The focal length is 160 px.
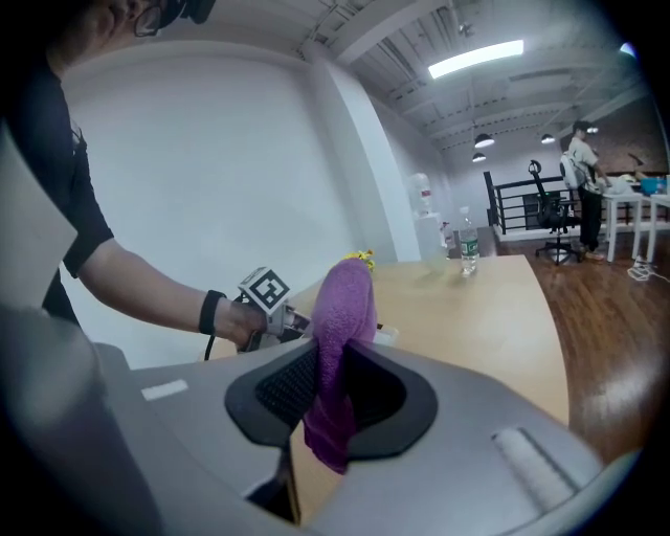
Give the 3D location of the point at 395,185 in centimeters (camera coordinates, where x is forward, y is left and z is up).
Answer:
(125.3, -51.6, 69.4)

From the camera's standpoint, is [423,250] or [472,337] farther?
[423,250]

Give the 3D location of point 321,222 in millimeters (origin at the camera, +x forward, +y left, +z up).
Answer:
(1038, 95, 287)

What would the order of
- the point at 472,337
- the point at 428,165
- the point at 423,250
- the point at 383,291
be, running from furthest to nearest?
1. the point at 428,165
2. the point at 423,250
3. the point at 383,291
4. the point at 472,337

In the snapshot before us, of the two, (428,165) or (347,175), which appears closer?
(347,175)

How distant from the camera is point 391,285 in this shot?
617 mm

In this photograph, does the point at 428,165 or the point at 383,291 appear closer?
the point at 383,291

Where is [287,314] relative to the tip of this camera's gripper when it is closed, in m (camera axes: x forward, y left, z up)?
(0.158, 0.079, -0.034)

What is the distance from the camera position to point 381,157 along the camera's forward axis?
1145mm

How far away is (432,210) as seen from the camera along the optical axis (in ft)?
5.203

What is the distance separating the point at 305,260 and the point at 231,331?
73.5cm

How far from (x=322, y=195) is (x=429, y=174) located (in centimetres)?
366.1

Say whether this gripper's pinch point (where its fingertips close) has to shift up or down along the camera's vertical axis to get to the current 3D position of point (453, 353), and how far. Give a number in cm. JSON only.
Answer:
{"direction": "down", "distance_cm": 12.2}

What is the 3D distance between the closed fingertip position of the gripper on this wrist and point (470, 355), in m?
0.311

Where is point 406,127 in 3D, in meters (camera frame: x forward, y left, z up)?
(2.832, -1.658, 3.246)

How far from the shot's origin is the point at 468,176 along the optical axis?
353.8 cm

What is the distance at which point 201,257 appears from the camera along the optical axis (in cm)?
58.4

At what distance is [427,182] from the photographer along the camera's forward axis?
1473mm

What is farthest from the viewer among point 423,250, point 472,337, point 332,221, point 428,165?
point 428,165

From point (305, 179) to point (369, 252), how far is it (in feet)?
2.285

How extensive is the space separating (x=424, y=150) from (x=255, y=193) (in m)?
4.615

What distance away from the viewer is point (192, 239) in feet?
1.823

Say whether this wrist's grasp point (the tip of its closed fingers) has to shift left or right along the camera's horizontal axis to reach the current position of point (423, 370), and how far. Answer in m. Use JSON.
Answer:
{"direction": "right", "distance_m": 0.047}

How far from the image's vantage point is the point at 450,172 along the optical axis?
3805mm

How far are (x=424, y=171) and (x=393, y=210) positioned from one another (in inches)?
116.38

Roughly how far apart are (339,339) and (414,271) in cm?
65.3

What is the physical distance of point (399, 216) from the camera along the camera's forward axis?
125.6cm
